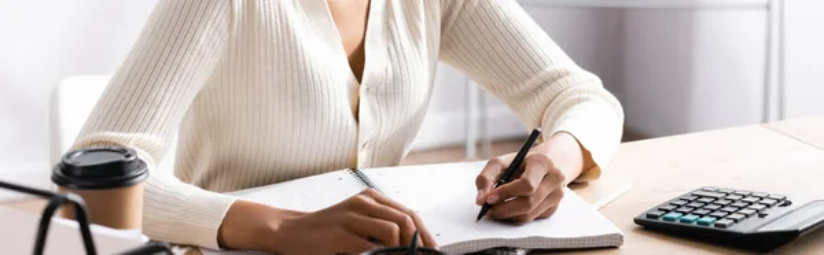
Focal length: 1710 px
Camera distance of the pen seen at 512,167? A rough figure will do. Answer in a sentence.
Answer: The range from the camera to the pen seen at 512,167 is 199 cm.
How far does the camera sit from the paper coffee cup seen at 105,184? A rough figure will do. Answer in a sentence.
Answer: Seen from the camera, the paper coffee cup seen at 105,184 lies at a depth of 154 cm.
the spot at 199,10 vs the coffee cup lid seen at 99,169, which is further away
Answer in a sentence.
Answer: Of the spot at 199,10 and the coffee cup lid seen at 99,169, the camera is farther from the spot at 199,10.
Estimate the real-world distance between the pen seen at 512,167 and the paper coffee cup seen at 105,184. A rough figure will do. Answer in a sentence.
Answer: The actual distance between the pen seen at 512,167 and the paper coffee cup seen at 105,184 is close to 60 cm.
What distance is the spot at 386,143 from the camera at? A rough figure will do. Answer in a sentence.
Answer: From where the picture was taken, the spot at 386,143 is about 235 cm away.
